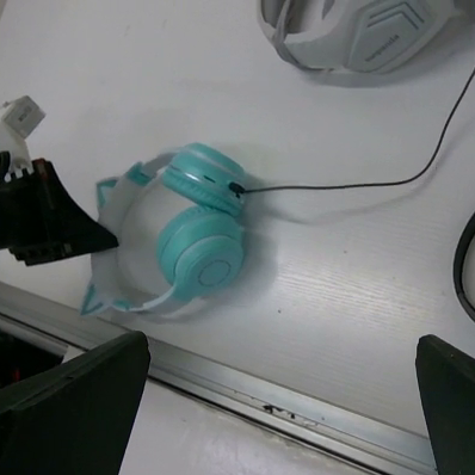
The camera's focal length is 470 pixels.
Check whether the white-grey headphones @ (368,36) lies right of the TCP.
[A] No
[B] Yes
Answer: [B] Yes
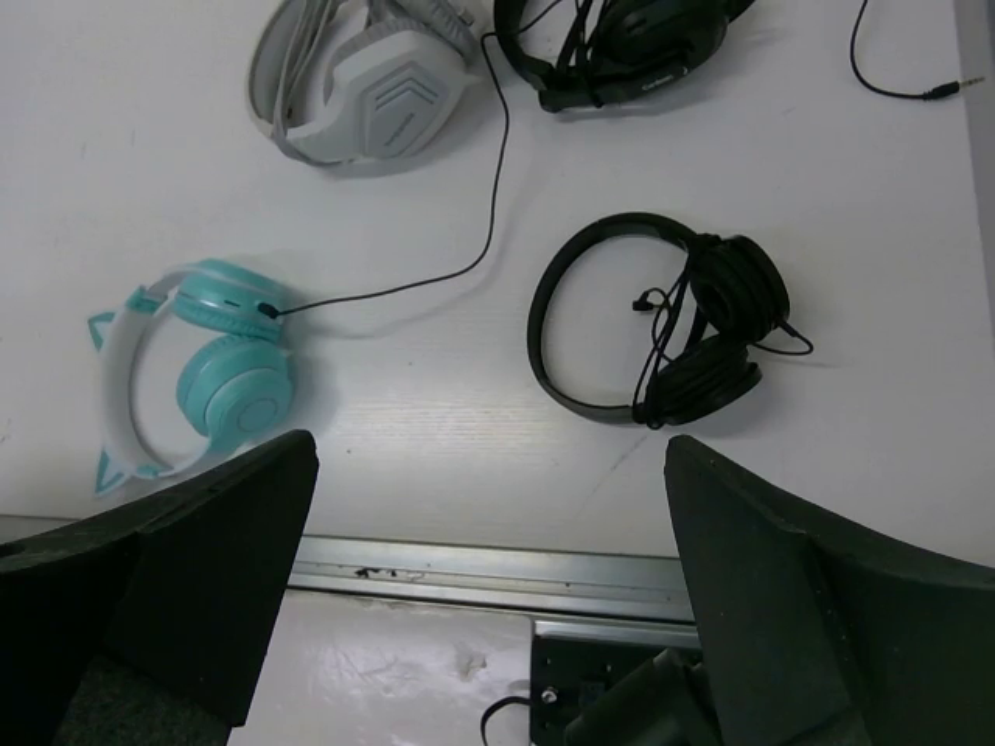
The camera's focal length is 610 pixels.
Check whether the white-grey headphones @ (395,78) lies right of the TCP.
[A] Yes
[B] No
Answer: [B] No
